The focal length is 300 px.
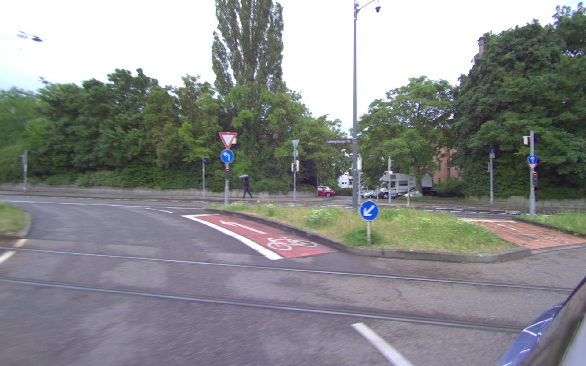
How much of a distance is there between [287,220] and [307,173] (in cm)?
1991

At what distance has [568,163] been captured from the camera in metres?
17.8

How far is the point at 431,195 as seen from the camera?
2910cm

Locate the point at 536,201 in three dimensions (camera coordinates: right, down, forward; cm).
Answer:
(1672, 142, 2048)

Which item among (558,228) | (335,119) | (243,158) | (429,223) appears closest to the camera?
(429,223)

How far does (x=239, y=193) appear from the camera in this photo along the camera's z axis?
24.2m

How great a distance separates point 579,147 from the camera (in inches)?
671

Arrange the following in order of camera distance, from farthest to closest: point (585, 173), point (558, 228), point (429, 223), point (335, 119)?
point (335, 119) → point (585, 173) → point (558, 228) → point (429, 223)

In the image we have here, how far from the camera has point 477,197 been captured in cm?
2419

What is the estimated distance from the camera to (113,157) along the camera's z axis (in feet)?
82.0

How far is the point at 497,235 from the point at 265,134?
21003mm

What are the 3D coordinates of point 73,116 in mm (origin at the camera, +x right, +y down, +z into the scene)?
(-18848, -5308, 26433)

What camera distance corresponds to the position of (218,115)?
96.0 ft

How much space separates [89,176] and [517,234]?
29.1m

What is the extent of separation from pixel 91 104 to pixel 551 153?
32.3m

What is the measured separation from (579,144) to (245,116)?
21.2m

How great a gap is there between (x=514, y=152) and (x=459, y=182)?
14176 millimetres

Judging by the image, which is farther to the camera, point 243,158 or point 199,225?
point 243,158

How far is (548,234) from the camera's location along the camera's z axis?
8.17 meters

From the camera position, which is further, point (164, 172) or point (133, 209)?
point (164, 172)

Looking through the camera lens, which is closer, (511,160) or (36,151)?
(511,160)

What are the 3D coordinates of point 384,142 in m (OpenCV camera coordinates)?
(9.20, -3.48, 29.34)

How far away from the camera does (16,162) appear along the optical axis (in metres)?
26.5
